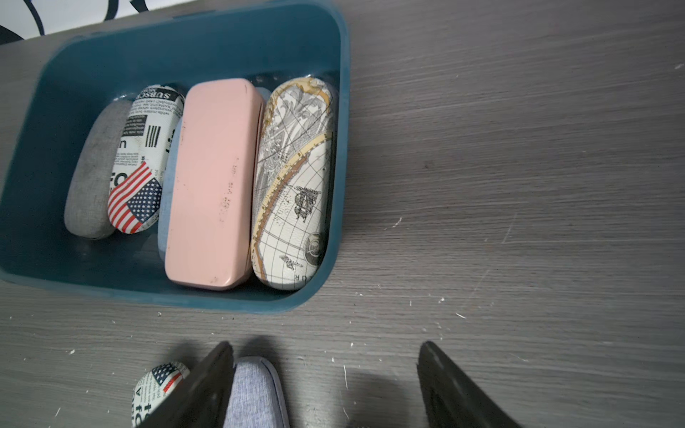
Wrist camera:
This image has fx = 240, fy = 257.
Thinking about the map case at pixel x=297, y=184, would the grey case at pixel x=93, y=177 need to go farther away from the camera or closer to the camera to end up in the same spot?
Closer.
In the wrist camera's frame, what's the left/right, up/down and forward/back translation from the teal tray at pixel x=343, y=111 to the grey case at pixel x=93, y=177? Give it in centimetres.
Left: 26.9 centimetres; down: 3.4 centimetres; forward: 8.1 centimetres.
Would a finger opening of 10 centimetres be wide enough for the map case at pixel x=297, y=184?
Yes.
